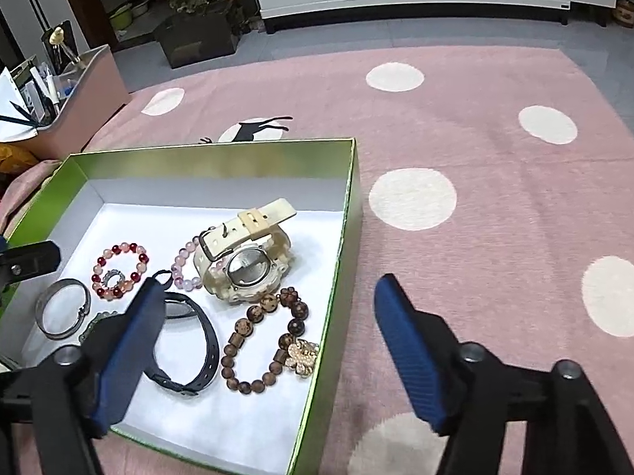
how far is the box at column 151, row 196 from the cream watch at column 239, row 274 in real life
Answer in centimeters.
14 cm

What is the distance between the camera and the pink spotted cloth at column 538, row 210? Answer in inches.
9 in

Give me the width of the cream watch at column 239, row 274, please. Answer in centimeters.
6 cm

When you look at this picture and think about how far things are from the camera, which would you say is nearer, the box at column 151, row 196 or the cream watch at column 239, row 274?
the cream watch

